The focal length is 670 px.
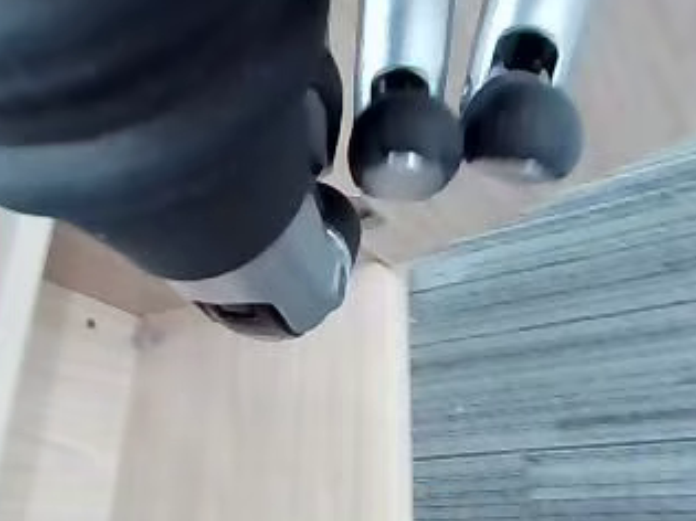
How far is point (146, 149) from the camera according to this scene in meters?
0.063

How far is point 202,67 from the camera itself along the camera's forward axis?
6.2 cm

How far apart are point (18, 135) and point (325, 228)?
5.6cm

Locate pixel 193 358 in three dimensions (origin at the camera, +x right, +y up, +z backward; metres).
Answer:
(-0.181, -0.115, -0.766)

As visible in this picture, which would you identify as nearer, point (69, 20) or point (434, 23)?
point (69, 20)

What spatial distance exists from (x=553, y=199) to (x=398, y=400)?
0.267m

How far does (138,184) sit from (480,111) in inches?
2.88

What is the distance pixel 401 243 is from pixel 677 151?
281 millimetres

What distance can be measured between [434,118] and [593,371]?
582 millimetres

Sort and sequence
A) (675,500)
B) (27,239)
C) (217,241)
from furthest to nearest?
1. (675,500)
2. (27,239)
3. (217,241)

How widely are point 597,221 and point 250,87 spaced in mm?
675

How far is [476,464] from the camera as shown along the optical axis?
0.663 meters

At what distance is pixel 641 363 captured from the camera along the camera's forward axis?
2.053ft

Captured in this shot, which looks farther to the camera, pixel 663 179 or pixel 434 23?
pixel 663 179

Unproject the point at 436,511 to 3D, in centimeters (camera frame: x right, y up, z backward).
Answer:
(8.4, -24.3, -66.4)

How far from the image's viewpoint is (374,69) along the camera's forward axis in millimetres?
129

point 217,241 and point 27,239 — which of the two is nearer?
point 217,241

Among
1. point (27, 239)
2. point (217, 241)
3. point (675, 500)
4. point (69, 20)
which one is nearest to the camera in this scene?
point (69, 20)

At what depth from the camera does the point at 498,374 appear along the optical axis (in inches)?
26.98

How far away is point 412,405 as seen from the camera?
2.340 feet

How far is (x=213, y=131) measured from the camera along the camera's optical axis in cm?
6.7

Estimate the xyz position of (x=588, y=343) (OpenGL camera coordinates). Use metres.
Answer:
(0.226, -0.078, -0.655)

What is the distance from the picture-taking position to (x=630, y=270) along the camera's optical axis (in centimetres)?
66.0
